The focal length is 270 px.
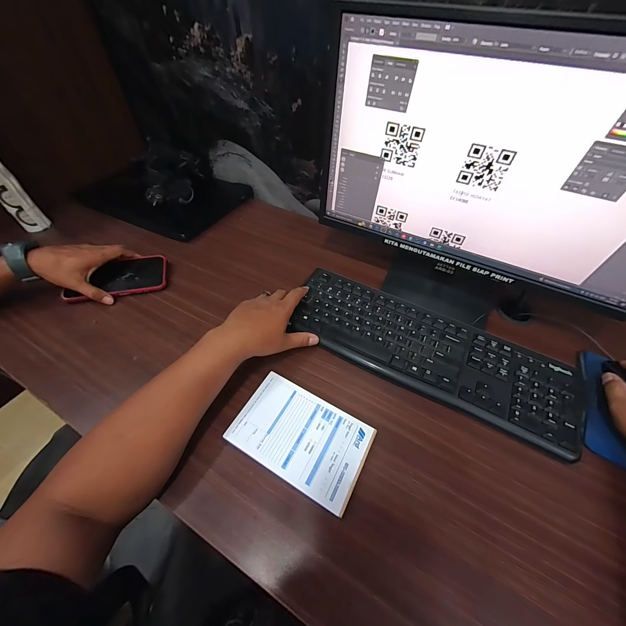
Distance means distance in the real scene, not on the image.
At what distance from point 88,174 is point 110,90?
0.742 feet

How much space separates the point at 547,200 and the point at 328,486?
448 millimetres

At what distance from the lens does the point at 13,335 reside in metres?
0.445

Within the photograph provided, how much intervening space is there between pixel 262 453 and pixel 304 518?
83mm

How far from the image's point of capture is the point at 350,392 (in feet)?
1.292

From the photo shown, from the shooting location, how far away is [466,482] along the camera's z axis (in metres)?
0.324

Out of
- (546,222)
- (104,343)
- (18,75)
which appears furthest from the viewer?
(18,75)

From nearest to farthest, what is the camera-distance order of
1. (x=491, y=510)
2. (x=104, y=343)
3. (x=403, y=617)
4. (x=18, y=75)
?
(x=403, y=617), (x=491, y=510), (x=104, y=343), (x=18, y=75)

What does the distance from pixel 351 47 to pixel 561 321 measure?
0.542m

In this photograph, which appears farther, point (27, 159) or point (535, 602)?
point (27, 159)

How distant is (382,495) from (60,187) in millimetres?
918

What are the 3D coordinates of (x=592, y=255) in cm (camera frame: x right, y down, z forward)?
(37.6, -7.7, 36.8)

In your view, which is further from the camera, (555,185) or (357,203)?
(357,203)

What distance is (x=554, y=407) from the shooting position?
36.6cm

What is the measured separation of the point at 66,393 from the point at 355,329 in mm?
427

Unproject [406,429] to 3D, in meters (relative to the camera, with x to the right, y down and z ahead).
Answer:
(0.125, 0.154, 0.363)

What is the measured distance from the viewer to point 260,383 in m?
0.394

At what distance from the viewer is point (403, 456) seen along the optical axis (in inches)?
13.51

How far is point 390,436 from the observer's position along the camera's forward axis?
0.356 meters

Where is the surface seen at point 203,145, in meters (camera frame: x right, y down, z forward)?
(-0.292, -0.444, 0.726)

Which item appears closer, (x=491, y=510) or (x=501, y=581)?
(x=501, y=581)

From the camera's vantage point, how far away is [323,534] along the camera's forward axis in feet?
0.963

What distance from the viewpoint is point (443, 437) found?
354mm
